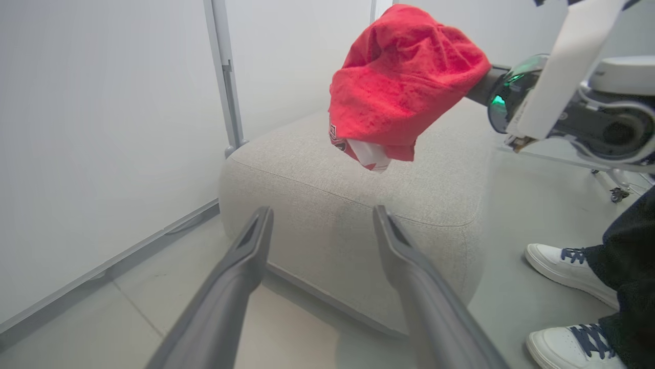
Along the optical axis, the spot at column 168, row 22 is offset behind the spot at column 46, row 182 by 0.108 m.
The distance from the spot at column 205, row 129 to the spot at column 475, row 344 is 0.832 m.
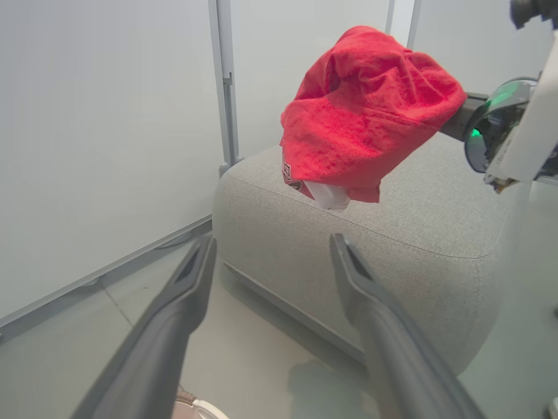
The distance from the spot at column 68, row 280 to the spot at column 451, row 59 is 1.579 m.
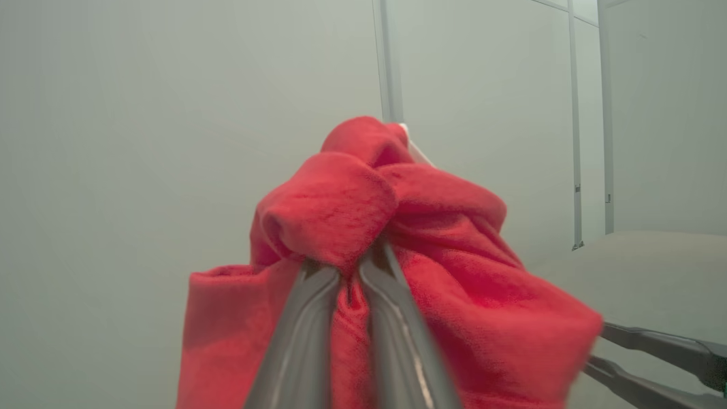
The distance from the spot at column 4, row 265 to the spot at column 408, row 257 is 0.639 m.
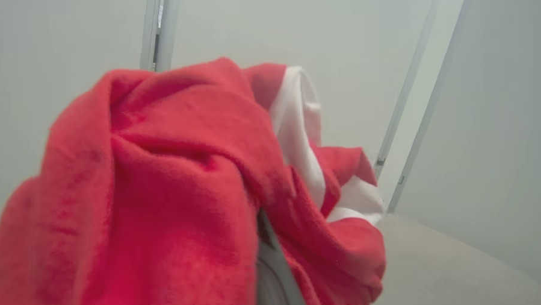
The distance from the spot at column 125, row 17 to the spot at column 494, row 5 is 0.994 m.
